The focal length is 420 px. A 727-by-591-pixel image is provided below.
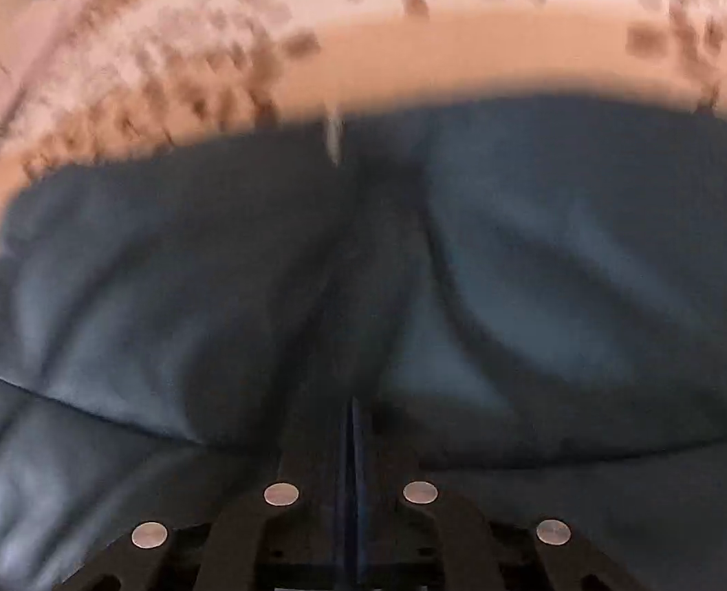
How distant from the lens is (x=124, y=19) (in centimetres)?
43.9

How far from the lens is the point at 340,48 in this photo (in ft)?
0.771

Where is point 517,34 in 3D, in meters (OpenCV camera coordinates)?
(0.088, -0.148, 0.200)

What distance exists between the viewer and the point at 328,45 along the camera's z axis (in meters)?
0.239

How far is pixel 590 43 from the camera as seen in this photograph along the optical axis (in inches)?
7.20

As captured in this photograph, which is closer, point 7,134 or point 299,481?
point 299,481

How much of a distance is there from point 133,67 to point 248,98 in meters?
0.237

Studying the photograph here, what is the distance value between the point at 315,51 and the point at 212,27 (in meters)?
0.171

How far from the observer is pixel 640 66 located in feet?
0.552

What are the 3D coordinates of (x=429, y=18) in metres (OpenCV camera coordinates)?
(0.042, -0.171, 0.224)

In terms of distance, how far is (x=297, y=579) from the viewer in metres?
0.066

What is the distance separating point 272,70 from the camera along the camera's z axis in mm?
246

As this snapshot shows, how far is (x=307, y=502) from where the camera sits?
82 mm

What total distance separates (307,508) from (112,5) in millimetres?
780

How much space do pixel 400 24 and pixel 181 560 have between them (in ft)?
0.921

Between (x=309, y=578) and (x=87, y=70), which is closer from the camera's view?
(x=309, y=578)
